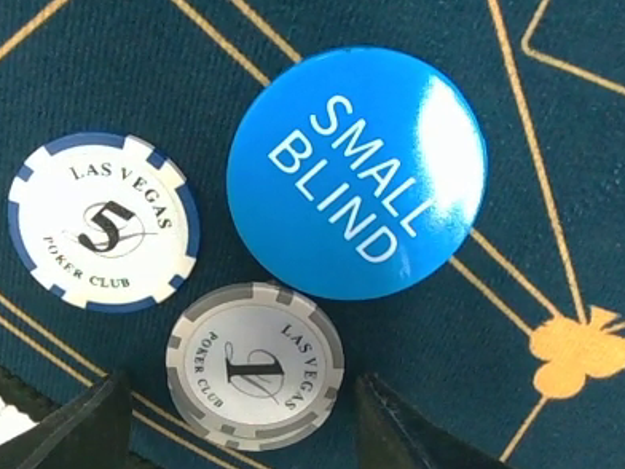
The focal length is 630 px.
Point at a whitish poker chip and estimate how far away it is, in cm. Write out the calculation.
Pixel: (102, 208)
Edge pixels: (10, 222), (198, 222)
Apparent span = 198 - 10 = 188 px
Actual span ~ 3.9 cm
Depth = focal length * actual span / apparent span = 630 * 3.9 / 188 = 13.1 cm
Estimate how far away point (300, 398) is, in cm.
14.5
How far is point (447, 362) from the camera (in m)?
0.146
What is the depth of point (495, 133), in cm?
12.1
